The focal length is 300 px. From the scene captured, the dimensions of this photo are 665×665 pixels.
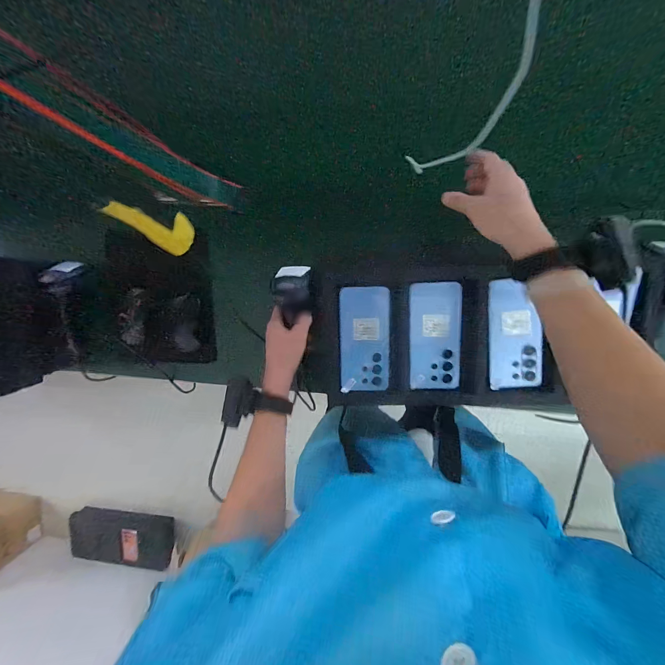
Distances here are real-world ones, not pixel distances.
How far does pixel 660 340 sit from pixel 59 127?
0.884 metres

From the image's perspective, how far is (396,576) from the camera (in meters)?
0.209

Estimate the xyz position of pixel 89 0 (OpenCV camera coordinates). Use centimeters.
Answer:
(-22.5, -30.6, 27.7)

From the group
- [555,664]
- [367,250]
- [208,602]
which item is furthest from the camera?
[367,250]

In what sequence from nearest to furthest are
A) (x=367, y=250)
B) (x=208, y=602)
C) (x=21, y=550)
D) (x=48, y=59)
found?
(x=208, y=602) → (x=48, y=59) → (x=367, y=250) → (x=21, y=550)

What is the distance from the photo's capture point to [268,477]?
0.386m

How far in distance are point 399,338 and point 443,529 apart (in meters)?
0.281

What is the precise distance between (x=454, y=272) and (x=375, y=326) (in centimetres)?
14.4

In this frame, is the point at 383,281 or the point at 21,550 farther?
the point at 21,550

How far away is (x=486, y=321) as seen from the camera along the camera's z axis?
462 millimetres

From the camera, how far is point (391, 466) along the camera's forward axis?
40.8 centimetres

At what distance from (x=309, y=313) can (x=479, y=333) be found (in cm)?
27.0

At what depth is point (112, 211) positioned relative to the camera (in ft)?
0.835

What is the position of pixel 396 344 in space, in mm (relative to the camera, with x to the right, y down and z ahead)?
(103, 19, 481)

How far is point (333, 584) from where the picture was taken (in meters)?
0.211

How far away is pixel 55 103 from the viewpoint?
0.981 feet

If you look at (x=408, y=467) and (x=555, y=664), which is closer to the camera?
(x=555, y=664)

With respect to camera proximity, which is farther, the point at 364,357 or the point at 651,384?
the point at 364,357

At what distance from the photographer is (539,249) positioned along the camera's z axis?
0.309 m

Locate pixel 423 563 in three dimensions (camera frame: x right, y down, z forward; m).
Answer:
(0.065, 0.165, 0.215)

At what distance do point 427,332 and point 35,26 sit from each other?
53.4 cm

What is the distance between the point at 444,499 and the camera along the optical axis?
294 millimetres

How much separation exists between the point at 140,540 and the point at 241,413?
4.928 feet
